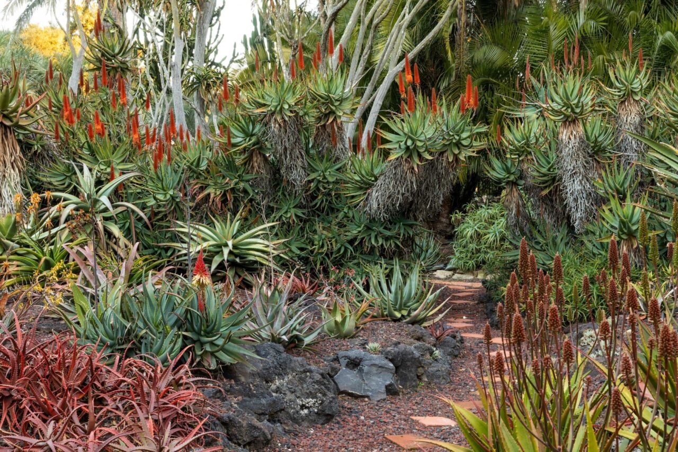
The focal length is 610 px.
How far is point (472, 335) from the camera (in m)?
7.582
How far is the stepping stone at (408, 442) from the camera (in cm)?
436.7
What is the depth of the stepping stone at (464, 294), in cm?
1059.4
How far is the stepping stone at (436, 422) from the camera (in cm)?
485.9
